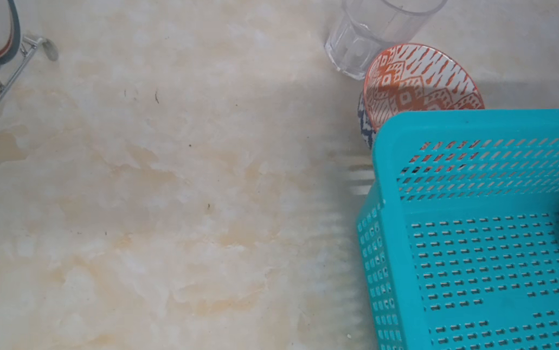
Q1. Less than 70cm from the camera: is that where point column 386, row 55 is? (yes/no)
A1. yes

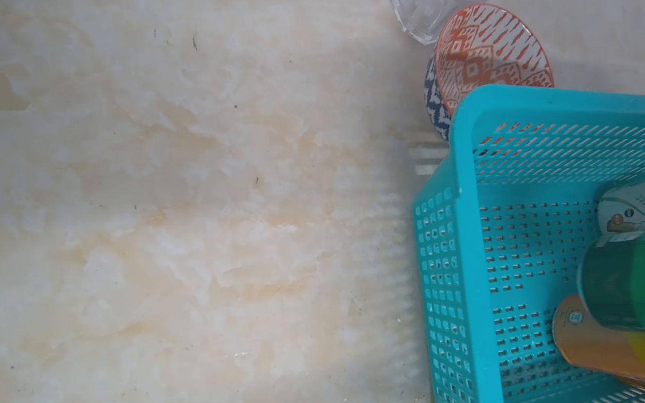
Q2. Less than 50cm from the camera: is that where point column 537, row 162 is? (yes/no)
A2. yes

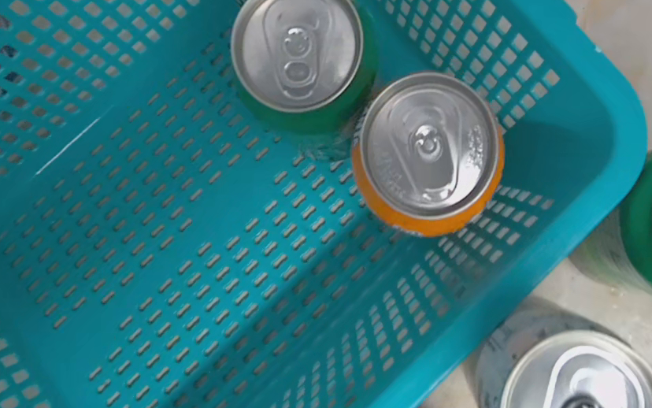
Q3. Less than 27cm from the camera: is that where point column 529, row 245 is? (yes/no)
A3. yes

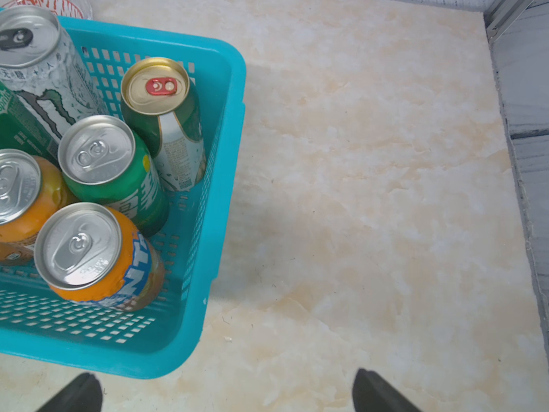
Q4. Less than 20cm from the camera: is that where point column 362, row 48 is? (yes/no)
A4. no

